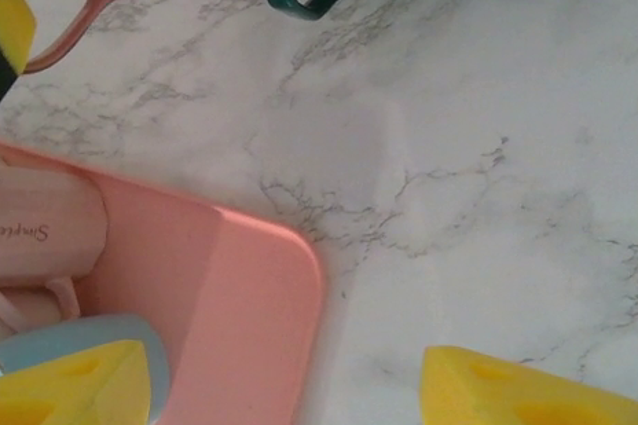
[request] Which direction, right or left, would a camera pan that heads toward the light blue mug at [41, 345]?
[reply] left
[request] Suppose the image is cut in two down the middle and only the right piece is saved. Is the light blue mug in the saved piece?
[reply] no
